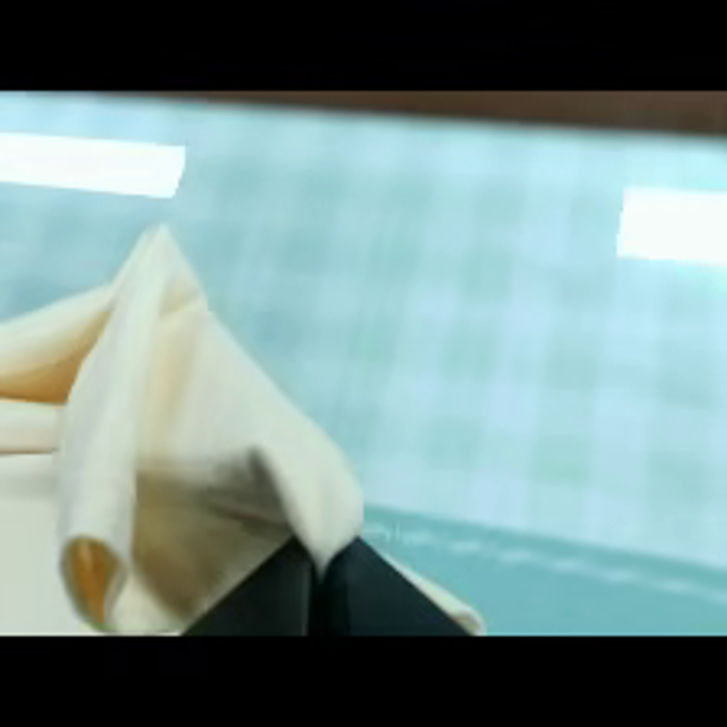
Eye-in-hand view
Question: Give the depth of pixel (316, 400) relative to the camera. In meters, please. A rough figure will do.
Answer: It's about 0.60 m away.

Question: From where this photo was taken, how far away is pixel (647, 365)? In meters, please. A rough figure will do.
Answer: 0.56 m.

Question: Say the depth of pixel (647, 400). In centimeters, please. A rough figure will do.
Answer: 55 cm, roughly.

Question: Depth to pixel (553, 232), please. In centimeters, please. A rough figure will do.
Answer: The camera is 62 cm from pixel (553, 232).

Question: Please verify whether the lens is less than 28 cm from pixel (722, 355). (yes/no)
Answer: no

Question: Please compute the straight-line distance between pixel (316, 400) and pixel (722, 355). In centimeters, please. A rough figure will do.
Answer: Estimated: 31 cm.

